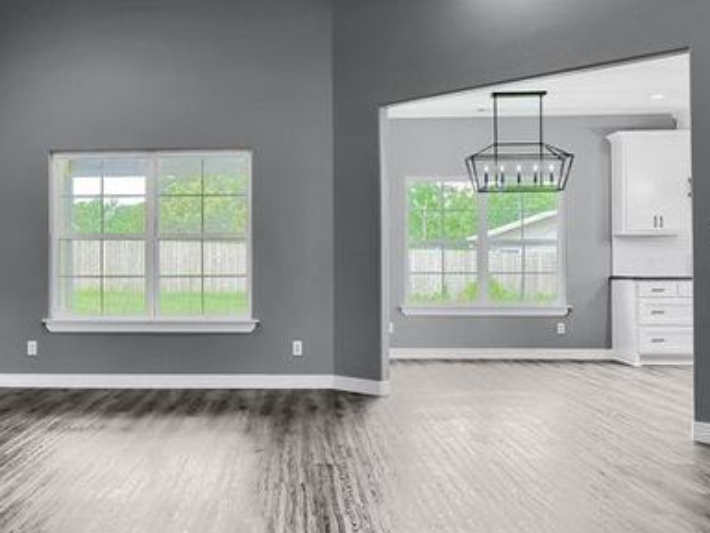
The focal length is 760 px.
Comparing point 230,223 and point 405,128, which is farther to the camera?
point 405,128

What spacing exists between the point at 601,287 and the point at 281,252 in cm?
462

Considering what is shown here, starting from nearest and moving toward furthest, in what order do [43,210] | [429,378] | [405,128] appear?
[43,210] < [429,378] < [405,128]

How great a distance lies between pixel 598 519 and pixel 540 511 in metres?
0.21

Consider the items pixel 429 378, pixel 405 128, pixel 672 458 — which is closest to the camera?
pixel 672 458

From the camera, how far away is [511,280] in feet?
30.8

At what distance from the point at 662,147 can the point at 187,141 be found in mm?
5692

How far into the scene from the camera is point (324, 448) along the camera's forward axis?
4.19 metres

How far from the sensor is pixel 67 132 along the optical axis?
19.7ft

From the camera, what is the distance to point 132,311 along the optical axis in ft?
20.3

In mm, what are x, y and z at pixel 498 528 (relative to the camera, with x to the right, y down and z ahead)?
(504, 971, 2968)

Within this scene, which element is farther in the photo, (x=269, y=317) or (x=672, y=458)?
(x=269, y=317)

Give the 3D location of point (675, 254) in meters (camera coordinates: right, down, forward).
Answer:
(3.53, -0.14, 9.39)

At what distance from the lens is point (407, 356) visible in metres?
9.07

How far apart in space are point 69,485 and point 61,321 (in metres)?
3.03

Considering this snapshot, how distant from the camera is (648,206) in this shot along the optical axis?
922 centimetres

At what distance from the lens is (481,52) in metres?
5.53

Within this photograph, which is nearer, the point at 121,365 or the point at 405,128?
the point at 121,365

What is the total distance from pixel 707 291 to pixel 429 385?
2.66m

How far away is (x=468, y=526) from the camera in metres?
2.97

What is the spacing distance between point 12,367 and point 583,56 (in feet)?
15.8

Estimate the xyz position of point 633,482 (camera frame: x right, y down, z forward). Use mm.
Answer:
(1232, 986, 3769)

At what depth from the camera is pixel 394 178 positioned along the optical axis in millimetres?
9360
